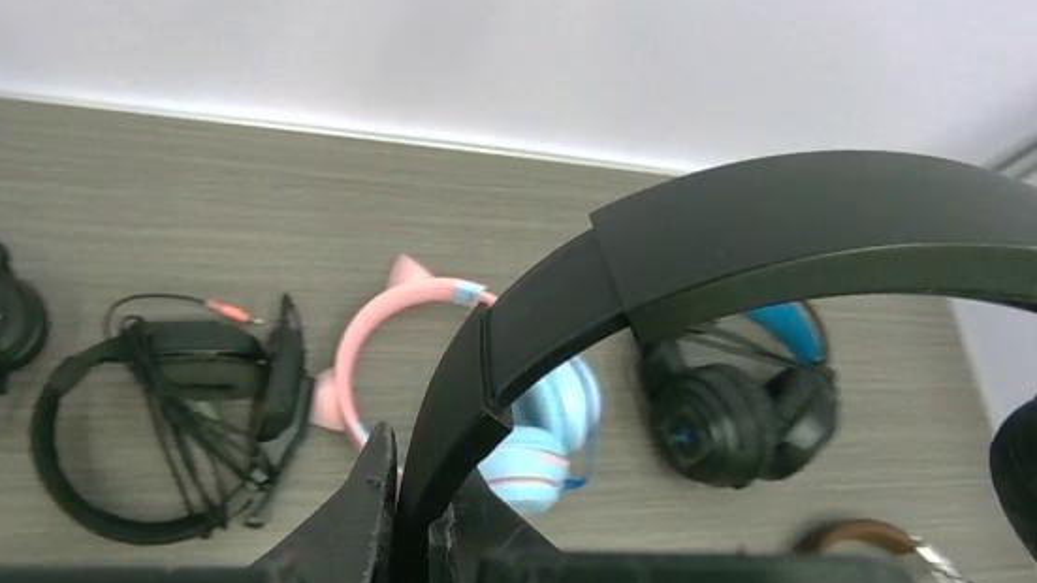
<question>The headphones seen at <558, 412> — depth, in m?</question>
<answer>about 0.548 metres</answer>
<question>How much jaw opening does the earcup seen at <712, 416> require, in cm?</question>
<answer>about 9.1 centimetres</answer>
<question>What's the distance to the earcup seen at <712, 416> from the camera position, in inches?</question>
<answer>about 22.3 inches</answer>
